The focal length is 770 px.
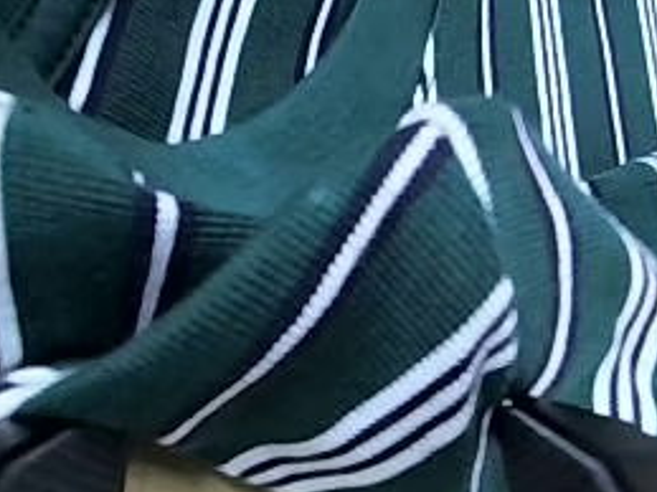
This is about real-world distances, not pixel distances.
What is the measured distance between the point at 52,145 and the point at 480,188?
4.5 cm

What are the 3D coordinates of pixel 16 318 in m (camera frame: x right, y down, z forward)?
(-0.035, 0.008, 0.084)

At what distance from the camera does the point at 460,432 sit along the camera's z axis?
0.320 ft

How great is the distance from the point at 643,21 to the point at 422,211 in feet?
0.48

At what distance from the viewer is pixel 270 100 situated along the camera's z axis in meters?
0.13

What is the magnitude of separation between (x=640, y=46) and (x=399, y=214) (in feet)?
0.46

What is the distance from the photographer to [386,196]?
3.16 inches

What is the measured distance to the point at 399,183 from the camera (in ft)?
0.26

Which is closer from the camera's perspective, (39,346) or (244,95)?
(39,346)

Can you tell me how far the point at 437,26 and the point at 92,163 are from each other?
9.3 centimetres

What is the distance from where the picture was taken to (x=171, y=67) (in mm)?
126

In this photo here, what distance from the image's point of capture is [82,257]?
0.09m

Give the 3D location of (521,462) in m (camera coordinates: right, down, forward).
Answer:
(0.024, 0.027, 0.094)

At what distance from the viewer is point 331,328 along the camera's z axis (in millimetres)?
84

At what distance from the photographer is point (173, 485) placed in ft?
0.34

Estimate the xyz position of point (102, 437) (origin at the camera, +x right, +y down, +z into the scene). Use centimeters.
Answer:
(-2.6, 2.2, 8.7)

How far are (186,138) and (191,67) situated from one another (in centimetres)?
1.4

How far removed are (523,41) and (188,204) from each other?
107 millimetres

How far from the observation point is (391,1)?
0.15 metres
